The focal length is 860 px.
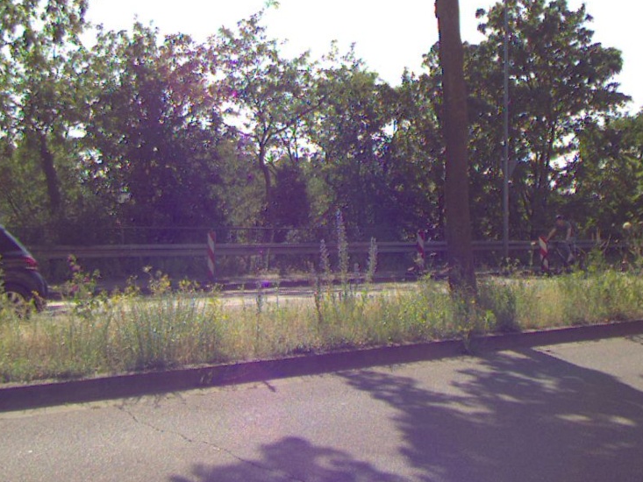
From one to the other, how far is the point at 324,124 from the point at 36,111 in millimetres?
9966

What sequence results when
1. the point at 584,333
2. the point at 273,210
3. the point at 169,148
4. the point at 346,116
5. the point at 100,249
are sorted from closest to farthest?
the point at 584,333, the point at 100,249, the point at 169,148, the point at 273,210, the point at 346,116

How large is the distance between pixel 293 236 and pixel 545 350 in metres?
16.5

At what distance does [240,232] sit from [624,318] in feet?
64.6

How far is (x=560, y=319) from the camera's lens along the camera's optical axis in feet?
34.7

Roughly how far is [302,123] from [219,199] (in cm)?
461

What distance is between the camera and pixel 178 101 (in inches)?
960

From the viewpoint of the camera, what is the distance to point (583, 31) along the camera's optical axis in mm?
36292

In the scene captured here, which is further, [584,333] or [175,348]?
[584,333]

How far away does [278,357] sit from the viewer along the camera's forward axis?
25.4 ft

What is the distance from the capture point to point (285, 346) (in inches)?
317

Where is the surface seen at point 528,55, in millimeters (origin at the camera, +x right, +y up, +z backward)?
(8752, 7607, -37300)

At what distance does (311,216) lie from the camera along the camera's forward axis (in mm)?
30843

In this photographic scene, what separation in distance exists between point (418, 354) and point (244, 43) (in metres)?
18.2

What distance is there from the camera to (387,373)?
781 centimetres

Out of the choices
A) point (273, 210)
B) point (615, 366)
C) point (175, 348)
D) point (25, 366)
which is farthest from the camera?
point (273, 210)

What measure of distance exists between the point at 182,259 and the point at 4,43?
288 inches

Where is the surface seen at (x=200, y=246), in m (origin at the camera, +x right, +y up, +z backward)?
(-3.28, -0.15, -23.09)

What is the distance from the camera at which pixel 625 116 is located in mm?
43087

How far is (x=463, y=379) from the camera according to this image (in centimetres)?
777

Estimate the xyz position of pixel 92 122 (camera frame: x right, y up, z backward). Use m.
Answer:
(-5.89, 2.92, -21.65)

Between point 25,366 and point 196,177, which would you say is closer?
point 25,366

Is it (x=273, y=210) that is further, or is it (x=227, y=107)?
(x=227, y=107)
